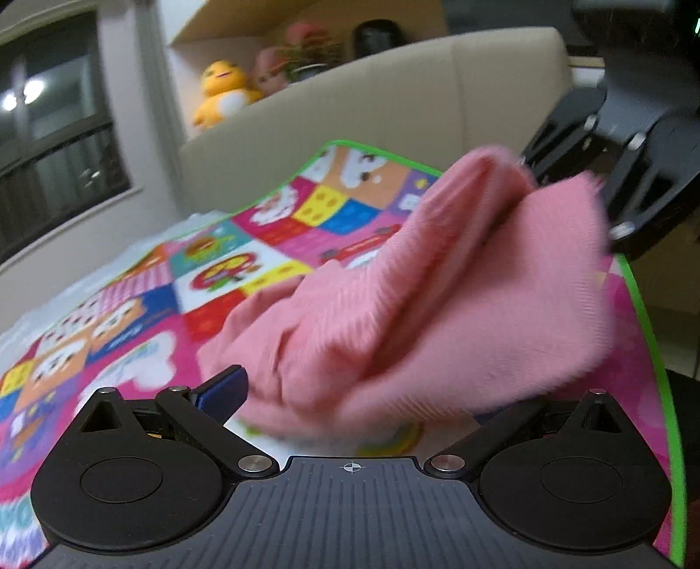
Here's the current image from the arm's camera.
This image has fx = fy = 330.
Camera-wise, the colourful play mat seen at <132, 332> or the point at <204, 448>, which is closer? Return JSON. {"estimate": "point at <204, 448>"}
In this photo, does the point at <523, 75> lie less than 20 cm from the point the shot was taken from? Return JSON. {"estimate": false}
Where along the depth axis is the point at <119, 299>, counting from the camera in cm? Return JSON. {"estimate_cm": 56.3}
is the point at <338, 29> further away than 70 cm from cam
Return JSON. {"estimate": true}
